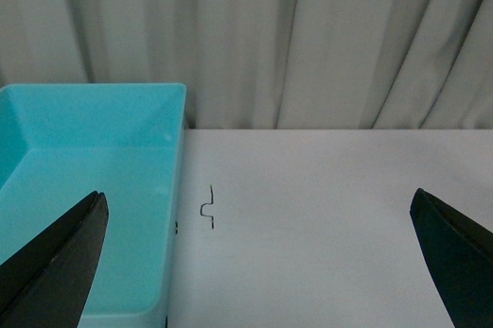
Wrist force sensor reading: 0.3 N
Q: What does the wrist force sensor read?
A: The wrist force sensor reads 0.3 N.
Q: The bin seen at (87, 88) is on the left or the right of the end effector?
A: left
Q: How far must you still advance to be level with the bin seen at (87, 88), in cm?
A: 38
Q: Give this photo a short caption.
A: Turquoise tub on a pale table
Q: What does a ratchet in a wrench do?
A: It lets the wrench turn a fastener in one direction while swinging freely back in the other.
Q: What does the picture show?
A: A turquoise open container sits on a pale tabletop in front of a light grey curtain, with dark gripper fingers at the left and right edges.
